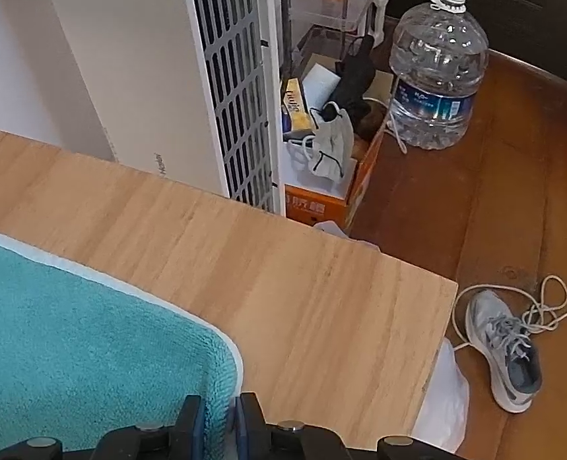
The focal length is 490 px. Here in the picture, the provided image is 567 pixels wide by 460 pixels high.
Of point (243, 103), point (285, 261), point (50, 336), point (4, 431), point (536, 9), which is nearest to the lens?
point (4, 431)

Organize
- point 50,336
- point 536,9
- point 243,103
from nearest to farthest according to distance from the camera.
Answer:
point 50,336 < point 243,103 < point 536,9

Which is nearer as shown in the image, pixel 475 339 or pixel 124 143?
pixel 124 143

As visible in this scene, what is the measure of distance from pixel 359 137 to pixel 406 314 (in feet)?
2.680

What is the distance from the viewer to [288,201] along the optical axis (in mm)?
902

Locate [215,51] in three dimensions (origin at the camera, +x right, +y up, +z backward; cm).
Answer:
(-5.4, 15.3, -40.3)

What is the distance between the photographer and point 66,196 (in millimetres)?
225

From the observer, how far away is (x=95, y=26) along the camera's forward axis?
40.4 cm

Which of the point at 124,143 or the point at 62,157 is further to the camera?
the point at 124,143

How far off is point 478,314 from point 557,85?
3.365 feet

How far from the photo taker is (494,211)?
114.5cm

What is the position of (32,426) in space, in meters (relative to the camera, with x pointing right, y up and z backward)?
(-0.084, -0.066, -0.144)

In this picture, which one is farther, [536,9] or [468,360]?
[536,9]

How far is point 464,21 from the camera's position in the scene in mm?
1008

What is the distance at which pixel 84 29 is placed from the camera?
0.415 m

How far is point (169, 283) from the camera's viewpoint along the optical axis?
0.198m

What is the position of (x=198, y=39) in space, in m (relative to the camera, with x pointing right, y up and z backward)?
(-0.063, 0.153, -0.372)

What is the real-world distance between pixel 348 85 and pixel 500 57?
0.823 metres

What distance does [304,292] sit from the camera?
19.8 cm

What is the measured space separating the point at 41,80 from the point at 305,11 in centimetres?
80.5

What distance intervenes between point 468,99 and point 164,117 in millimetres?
897

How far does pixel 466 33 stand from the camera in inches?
39.90

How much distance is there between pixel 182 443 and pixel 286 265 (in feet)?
0.388
